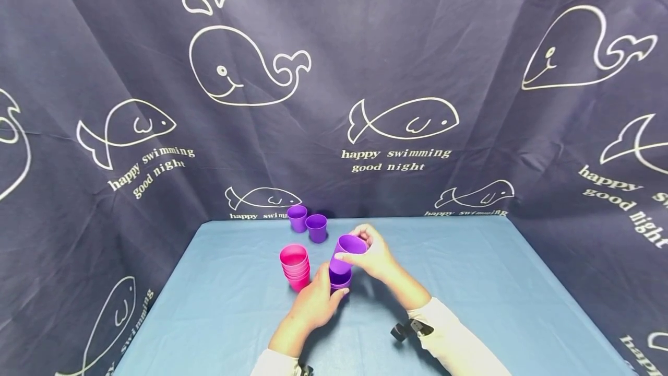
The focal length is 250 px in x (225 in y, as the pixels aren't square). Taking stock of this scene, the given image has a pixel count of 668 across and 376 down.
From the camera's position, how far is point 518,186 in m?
0.690

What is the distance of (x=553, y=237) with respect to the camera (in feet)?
2.005

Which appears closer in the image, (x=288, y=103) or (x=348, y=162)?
(x=288, y=103)

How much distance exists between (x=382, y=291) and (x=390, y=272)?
15.9 centimetres

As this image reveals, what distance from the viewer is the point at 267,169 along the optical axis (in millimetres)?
652

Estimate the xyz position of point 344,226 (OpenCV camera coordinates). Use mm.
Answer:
(51, 136, 769)

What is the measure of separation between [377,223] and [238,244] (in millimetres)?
446

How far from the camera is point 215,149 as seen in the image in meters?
0.625

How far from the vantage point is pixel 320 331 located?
53.7 centimetres

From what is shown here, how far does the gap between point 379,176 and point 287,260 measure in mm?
327

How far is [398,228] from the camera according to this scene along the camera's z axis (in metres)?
0.776

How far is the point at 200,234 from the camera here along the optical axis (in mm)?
789

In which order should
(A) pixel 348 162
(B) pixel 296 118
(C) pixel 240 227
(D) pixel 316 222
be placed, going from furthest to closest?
(C) pixel 240 227
(D) pixel 316 222
(A) pixel 348 162
(B) pixel 296 118

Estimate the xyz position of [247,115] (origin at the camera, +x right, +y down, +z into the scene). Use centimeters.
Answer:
(-17.4, -17.4, 53.1)

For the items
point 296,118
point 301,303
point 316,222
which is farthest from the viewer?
point 316,222

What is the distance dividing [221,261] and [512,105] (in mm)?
837

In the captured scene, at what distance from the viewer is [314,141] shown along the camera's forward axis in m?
0.567

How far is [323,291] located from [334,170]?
316mm

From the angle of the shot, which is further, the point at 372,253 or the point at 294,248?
the point at 294,248

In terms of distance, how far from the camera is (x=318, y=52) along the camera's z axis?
434 mm

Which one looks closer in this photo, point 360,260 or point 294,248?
point 360,260

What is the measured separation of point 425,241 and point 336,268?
334mm

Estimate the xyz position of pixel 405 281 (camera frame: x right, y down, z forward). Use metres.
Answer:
(0.147, 0.198, 0.466)
